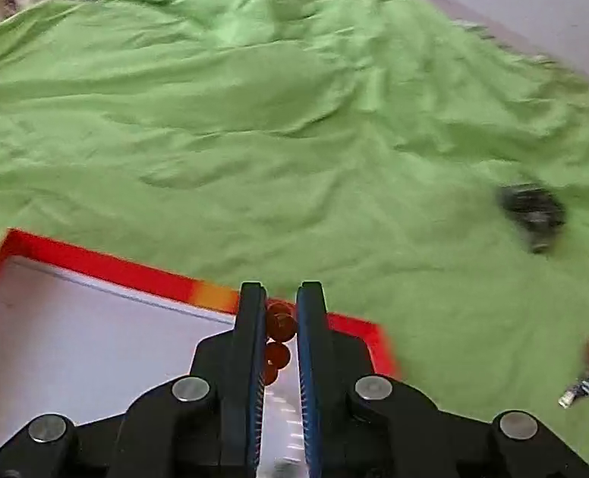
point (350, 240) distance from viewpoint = 44 centimeters
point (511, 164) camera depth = 61 centimeters
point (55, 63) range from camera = 42 centimeters
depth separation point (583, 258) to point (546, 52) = 24 centimeters
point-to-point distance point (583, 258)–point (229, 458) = 67 centimeters
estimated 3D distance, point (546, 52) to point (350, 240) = 74 centimeters
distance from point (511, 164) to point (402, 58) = 22 centimeters
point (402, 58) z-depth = 56 centimeters
